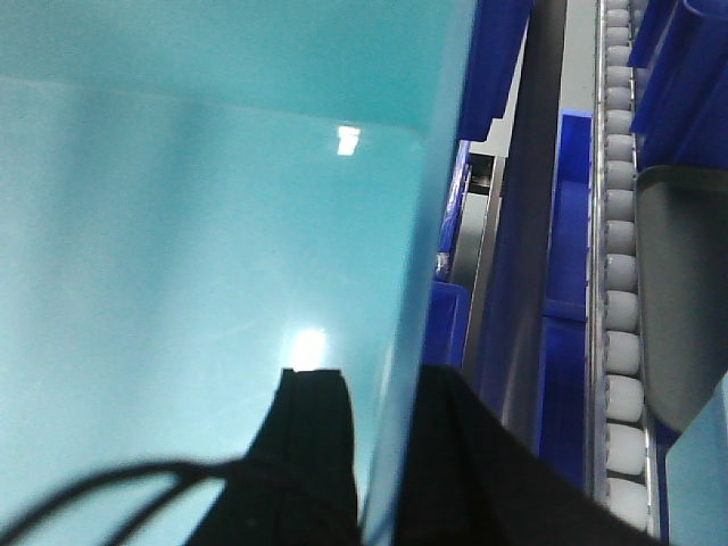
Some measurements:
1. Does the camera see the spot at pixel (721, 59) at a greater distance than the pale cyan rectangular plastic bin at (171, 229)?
Yes.
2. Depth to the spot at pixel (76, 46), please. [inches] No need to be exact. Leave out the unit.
9
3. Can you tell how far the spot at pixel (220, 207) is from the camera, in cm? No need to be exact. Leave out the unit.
21
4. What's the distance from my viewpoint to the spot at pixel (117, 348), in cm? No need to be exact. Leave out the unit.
21
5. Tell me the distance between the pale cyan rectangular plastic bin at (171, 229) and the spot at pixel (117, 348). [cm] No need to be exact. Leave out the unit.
5
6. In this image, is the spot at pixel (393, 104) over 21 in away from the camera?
No.
